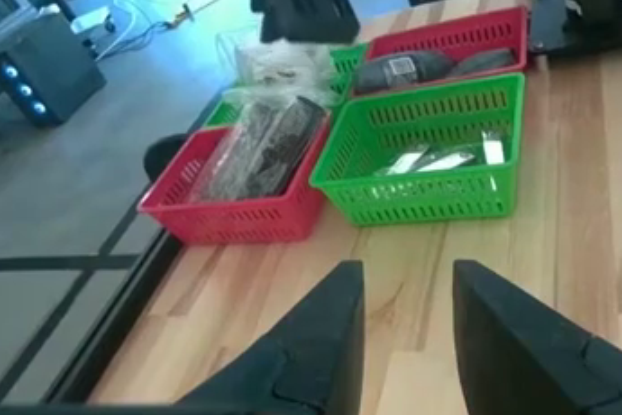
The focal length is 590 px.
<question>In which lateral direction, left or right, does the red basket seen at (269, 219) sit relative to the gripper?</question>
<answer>The red basket seen at (269, 219)? left.</answer>
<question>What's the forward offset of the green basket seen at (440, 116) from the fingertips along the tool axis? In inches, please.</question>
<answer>15.0in or so.</answer>
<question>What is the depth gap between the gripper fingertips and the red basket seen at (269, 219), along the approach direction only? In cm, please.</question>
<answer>About 32.5cm, forward only.</answer>
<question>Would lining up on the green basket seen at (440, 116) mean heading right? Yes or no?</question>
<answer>yes</answer>
